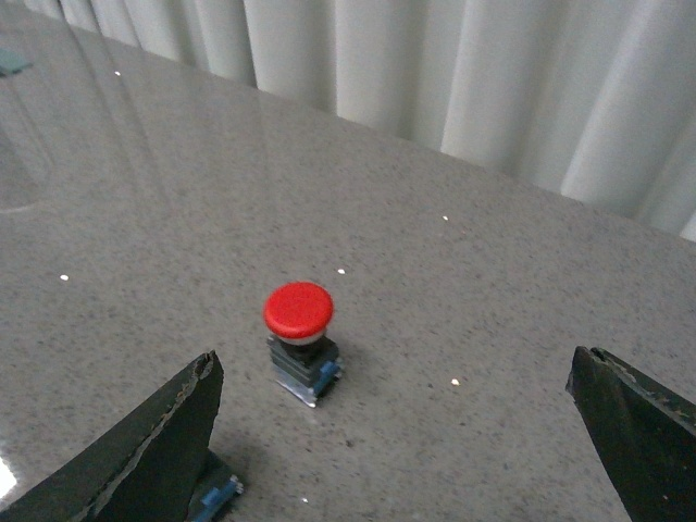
fingertip-to-red button at (297, 311) lateral offset	Left: 0.035 m.
the red button at (297, 311) along-axis distance ahead of gripper	0.109 m.
